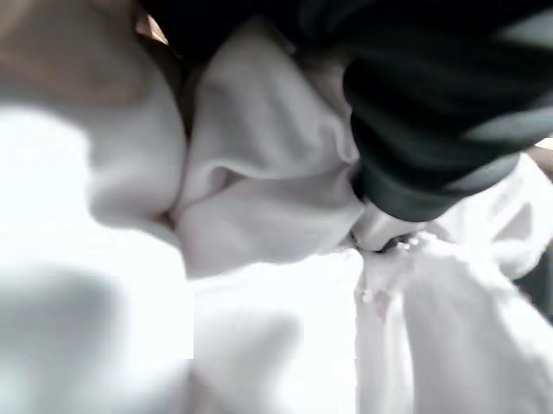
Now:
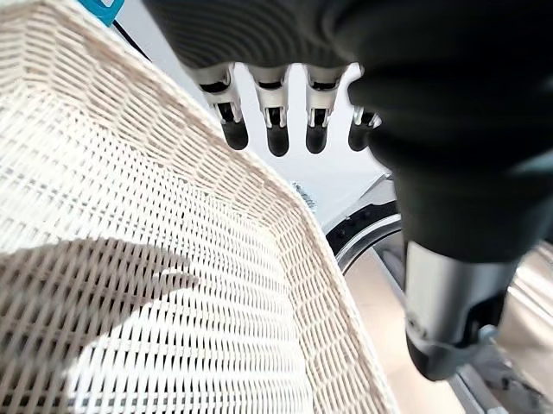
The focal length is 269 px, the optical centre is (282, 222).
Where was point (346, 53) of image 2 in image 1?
on the gripper
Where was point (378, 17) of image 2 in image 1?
on the gripper
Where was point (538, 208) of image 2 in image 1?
on the gripper
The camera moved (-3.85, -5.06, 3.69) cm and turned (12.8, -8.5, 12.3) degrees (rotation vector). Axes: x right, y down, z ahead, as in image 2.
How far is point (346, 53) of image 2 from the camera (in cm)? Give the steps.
Same point in image 1: it moves with the camera, so can't triangulate
Depth ≈ 6.1 cm
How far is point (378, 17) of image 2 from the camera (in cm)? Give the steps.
Same point in image 1: it moves with the camera, so can't triangulate
Depth ≈ 5.0 cm
